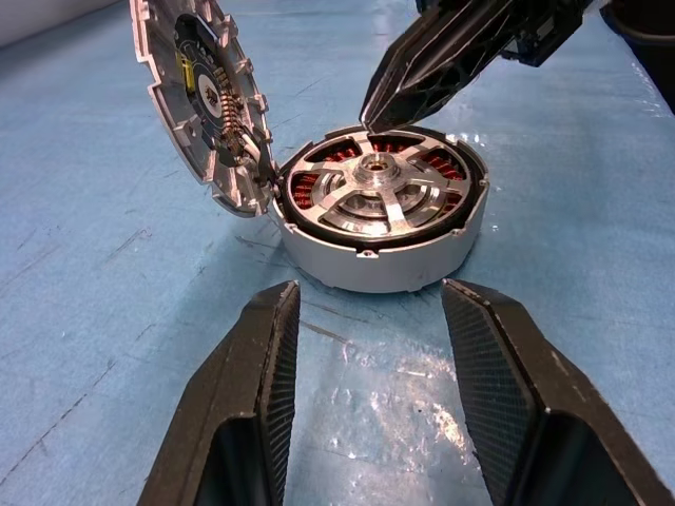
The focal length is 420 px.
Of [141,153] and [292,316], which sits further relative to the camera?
[141,153]

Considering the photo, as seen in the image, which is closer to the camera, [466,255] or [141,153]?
[466,255]

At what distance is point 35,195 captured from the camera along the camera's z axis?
260 mm

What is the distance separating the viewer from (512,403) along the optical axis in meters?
0.069

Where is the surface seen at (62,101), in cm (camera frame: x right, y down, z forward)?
(-24.6, -14.1, 36.6)

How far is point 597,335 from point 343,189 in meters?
0.112

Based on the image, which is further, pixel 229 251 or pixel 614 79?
pixel 614 79

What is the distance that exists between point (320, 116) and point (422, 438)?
0.766 ft

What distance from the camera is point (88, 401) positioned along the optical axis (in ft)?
0.503

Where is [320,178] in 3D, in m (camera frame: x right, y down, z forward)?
(-0.008, -0.036, 0.186)

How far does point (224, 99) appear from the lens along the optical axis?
0.515 feet

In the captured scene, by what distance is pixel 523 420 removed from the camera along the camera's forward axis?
0.065m

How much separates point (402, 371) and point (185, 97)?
0.115 metres

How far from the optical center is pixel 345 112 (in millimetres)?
299

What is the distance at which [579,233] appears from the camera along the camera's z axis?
0.621ft

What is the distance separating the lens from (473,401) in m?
0.092

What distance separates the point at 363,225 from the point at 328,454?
0.082m

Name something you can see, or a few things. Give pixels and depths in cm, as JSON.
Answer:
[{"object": "motor housing", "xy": [381, 210], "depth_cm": 16.6}]
